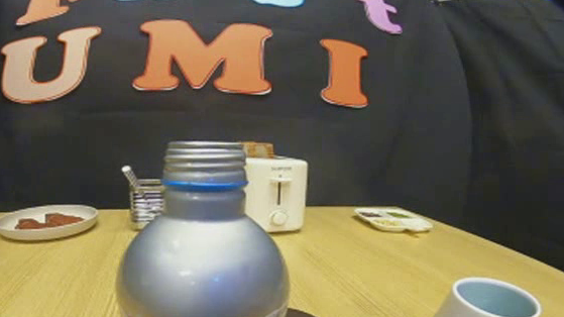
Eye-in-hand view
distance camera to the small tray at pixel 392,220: 65.2 cm.
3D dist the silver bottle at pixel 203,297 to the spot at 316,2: 92.8 cm.
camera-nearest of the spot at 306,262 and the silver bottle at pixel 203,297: The silver bottle at pixel 203,297.
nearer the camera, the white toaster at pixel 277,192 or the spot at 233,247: The spot at 233,247.
